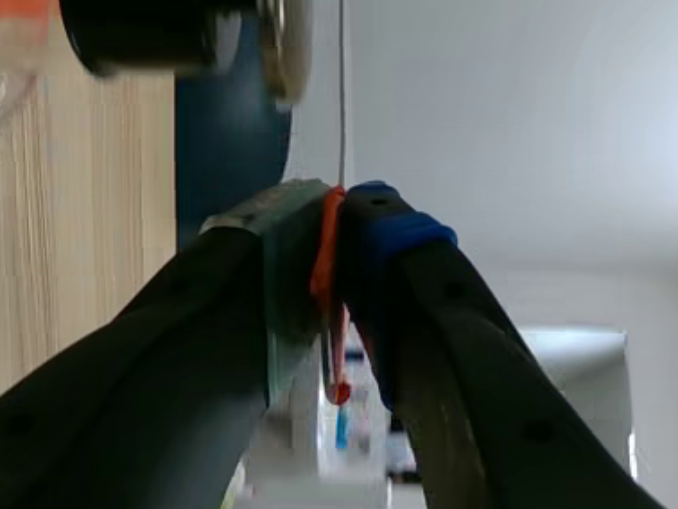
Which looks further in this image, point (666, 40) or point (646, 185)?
point (646, 185)

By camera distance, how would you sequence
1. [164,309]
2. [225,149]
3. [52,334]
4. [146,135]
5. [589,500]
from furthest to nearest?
[225,149]
[146,135]
[52,334]
[164,309]
[589,500]

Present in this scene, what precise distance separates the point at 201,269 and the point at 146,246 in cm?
42.3

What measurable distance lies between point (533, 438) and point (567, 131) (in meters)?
1.727

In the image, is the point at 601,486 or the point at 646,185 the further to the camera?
the point at 646,185

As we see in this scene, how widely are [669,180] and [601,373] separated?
910 mm

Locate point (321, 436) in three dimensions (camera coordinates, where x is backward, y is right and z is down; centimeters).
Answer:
(-229.4, -4.9, 57.0)

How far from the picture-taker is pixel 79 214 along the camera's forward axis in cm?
39.8

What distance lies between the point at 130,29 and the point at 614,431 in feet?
8.620

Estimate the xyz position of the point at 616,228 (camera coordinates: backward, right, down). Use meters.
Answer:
(-2.175, 0.885, -0.081)

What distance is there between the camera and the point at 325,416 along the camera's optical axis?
2.335 meters

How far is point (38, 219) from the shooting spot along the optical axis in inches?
13.97

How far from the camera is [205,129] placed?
58.7cm

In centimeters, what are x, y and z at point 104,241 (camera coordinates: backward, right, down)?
(-43.4, -13.9, -0.9)

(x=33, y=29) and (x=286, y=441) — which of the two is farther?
(x=286, y=441)

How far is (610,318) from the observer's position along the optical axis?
2539 millimetres

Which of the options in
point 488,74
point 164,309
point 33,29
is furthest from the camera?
point 488,74

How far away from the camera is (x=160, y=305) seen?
89 mm

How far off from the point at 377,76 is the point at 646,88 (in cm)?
60.1

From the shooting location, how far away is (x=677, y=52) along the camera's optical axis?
4.421 feet

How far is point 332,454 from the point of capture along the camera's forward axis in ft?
7.842

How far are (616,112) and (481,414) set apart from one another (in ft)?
5.482

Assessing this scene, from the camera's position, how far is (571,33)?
4.366ft
